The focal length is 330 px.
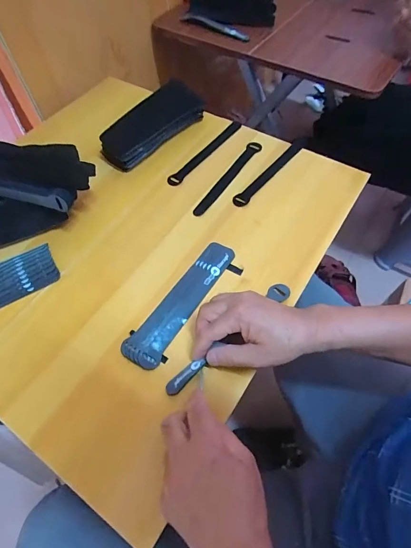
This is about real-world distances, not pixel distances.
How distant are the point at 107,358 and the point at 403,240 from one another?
2.984 feet

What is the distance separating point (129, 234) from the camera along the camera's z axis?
502mm

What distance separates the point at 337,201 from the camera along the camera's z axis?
54.3 centimetres

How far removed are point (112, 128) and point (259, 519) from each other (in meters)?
0.57

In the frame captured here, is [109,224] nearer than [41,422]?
No

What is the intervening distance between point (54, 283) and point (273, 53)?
62.9 centimetres

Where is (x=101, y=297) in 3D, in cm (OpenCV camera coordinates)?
(-14.1, 3.2, 44.2)

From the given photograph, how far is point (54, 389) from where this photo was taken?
0.37 m

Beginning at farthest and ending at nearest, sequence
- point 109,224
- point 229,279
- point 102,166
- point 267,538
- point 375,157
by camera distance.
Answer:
1. point 375,157
2. point 102,166
3. point 109,224
4. point 229,279
5. point 267,538

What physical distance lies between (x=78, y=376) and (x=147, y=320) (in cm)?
10.4

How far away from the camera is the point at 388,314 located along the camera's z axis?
35.5 cm

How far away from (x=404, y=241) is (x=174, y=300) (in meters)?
0.81

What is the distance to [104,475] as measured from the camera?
0.34 meters

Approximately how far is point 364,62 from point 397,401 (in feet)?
2.24

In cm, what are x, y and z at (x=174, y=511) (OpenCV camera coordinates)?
(-2.6, 19.7, 27.2)

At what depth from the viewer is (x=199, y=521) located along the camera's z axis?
263mm

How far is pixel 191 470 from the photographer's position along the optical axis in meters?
0.28

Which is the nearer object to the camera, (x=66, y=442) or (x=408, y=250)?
(x=66, y=442)

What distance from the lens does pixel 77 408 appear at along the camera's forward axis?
365 mm

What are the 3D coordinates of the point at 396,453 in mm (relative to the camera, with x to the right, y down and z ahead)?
(181, 170, 311)

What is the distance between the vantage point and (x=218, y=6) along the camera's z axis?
0.79 m

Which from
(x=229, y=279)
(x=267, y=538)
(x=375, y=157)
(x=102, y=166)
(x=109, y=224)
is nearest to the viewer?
(x=267, y=538)

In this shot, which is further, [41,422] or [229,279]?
[229,279]
